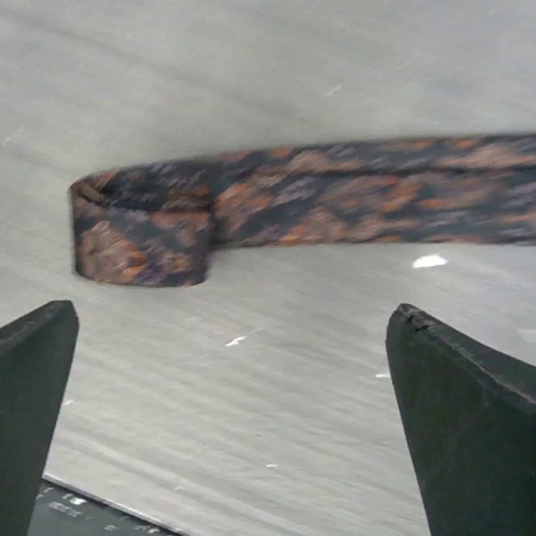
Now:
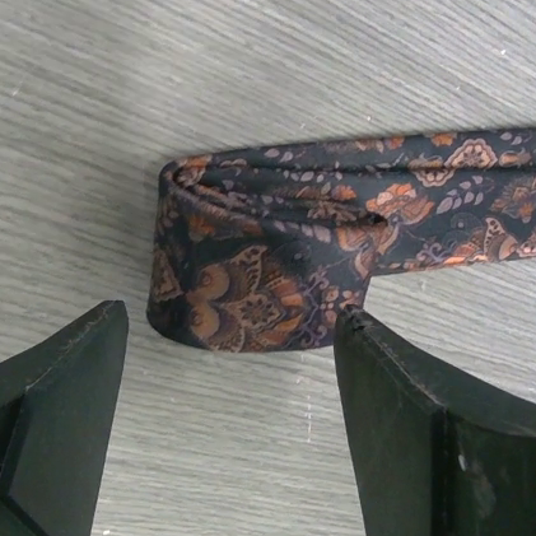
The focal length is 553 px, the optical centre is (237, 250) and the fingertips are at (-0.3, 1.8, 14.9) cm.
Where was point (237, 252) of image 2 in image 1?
[94, 224]
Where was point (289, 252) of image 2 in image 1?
[123, 225]
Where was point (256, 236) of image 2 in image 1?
[102, 215]
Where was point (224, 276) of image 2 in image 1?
[91, 239]
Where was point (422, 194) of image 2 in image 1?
[260, 190]
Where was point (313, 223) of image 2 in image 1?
[138, 208]
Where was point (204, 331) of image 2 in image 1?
[89, 270]
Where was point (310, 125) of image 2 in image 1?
[190, 145]
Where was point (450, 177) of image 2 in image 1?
[282, 178]
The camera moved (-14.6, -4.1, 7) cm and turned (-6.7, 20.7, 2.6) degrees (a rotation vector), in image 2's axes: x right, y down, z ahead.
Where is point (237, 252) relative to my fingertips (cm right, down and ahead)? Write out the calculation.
In image 1: (94, 224)
Lens distortion: small
Without the rotation = (94, 224) rotated by (6.7, -20.7, -2.6) degrees = (-160, 160)
Disparity in x = -160 - 237 = -397 px
Pixels from centre = -160 - 237 = -397 px
Depth = (focal length * move right - pixels from centre * move ahead) / disparity = (553 * (-14.6) - (-397) * 7) / (-397) = (-8073.8 - (-2779)) / (-397) = -5294.8 / (-397) = 13.3 cm
Right of the camera = (x - centre x) * depth / focal length = (237 - 237) * 13.3 / 553 = 0.0 cm
Down from the camera = (y - centre y) * depth / focal length = (252 - 250) * 13.3 / 553 = 0.0 cm
Offset = (right, down, depth) - fingertips = (0.0, 0.0, 13.3) - (-0.3, 1.8, 14.9) = (0.3, -1.8, -1.6) cm
Between the fingers? no
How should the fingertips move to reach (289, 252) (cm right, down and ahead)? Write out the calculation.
In image 1: (123, 225)
Lens distortion: small
Without the rotation = (123, 225) rotated by (6.7, -20.7, -2.6) degrees = (-120, 161)
Disparity in x = -120 - 289 = -409 px
Pixels from centre = -120 - 237 = -357 px
Depth = (focal length * move right - pixels from centre * move ahead) / disparity = (553 * (-14.6) - (-357) * 7) / (-409) = (-8073.8 - (-2499)) / (-409) = -5574.8 / (-409) = 13.6 cm
Right of the camera = (x - centre x) * depth / focal length = (289 - 237) * 13.6 / 553 = 1.3 cm
Down from the camera = (y - centre y) * depth / focal length = (252 - 250) * 13.6 / 553 = 0.0 cm
Offset = (right, down, depth) - fingertips = (1.3, 0.0, 13.6) - (-0.3, 1.8, 14.9) = (1.6, -1.8, -1.3) cm
Between the fingers? no
